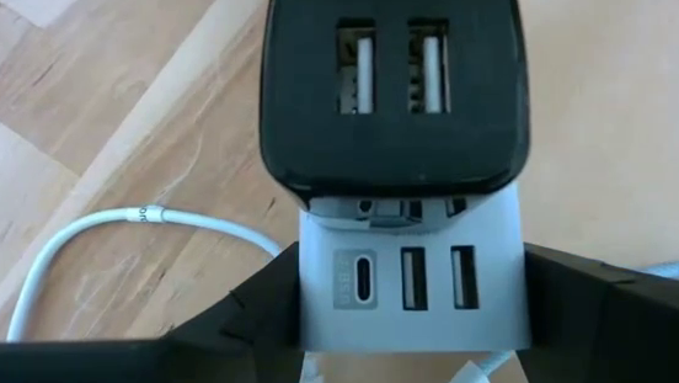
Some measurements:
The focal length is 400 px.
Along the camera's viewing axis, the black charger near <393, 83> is 5.6 cm out.
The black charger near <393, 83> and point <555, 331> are 5.2 cm apart.
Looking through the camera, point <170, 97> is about 13.3 cm away.
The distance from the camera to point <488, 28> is 5.7 cm.
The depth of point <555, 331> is 6.8 cm.
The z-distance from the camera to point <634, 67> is 12.1 cm.
